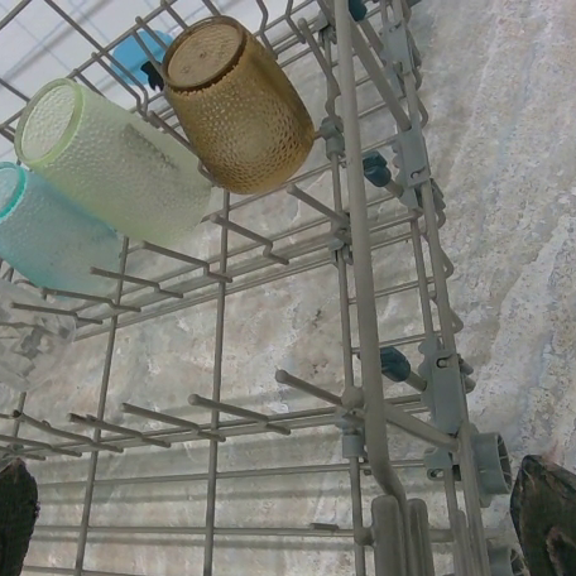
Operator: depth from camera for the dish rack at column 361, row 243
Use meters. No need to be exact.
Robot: About 0.12 meters.
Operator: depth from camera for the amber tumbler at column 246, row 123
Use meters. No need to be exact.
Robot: About 0.27 meters.
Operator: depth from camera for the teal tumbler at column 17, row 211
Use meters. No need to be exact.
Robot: About 0.33 meters.
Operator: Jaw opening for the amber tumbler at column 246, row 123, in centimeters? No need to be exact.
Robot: Around 6 centimeters, I'd say.
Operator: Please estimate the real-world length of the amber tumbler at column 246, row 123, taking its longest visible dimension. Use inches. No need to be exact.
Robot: 4 inches end to end.
